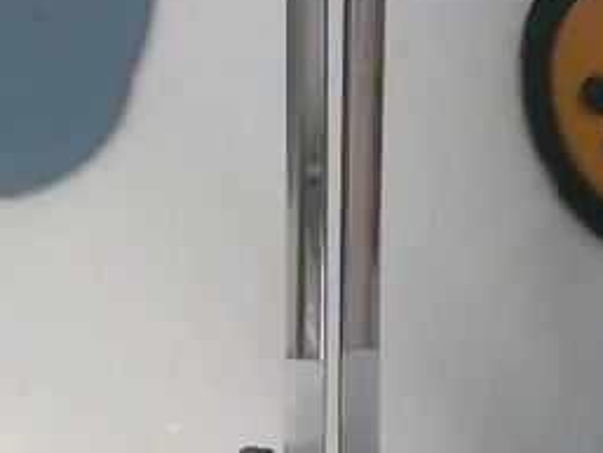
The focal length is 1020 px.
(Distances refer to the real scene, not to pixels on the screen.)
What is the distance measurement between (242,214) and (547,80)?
0.247 ft

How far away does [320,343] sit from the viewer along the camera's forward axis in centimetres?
22.5

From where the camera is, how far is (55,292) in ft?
0.749

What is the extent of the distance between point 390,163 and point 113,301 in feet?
0.227

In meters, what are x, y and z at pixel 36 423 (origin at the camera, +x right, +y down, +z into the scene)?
(-0.059, 0.044, 0.224)

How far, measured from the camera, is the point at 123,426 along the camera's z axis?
22.3 cm

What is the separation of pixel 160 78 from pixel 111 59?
0.012 metres

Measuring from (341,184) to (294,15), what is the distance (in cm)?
4.0

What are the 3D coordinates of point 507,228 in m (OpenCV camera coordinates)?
(0.047, 0.001, 0.228)

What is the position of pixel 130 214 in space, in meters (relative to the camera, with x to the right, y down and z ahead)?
(-0.038, -0.002, 0.231)

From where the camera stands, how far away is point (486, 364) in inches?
8.77

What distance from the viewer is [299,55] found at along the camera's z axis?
0.236 m

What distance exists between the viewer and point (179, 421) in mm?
223

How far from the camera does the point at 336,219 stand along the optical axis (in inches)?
9.04

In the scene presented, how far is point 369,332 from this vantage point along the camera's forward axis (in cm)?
22.5

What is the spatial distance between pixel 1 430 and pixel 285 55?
10.5cm

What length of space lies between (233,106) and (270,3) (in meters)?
0.025

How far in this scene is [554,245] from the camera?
227mm
